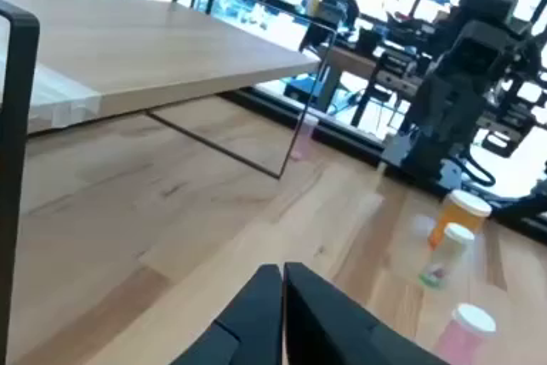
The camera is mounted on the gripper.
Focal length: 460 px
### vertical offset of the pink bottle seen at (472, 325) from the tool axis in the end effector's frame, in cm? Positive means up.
-12.2

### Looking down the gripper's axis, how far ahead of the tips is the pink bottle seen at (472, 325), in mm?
160

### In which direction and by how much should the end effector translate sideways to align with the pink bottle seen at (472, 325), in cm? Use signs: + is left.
-14.3

